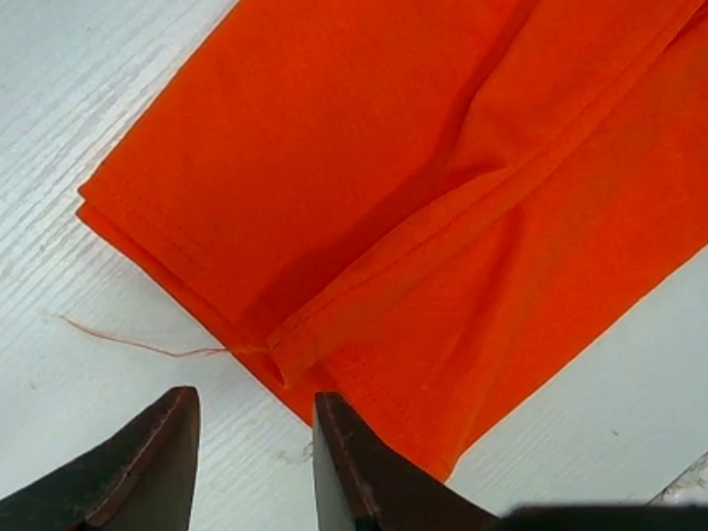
pixel (x=2, y=354) z-depth (meters): 0.26
more distant of pixel (x=593, y=339) / pixel (x=640, y=31): pixel (x=593, y=339)
pixel (x=375, y=61) depth from viewpoint (meters): 0.27
estimated 3D distance, pixel (x=275, y=93) to pixel (x=593, y=339) (meters): 0.17
pixel (x=380, y=253) depth value (meters): 0.26
pixel (x=105, y=26) depth value (meters): 0.25
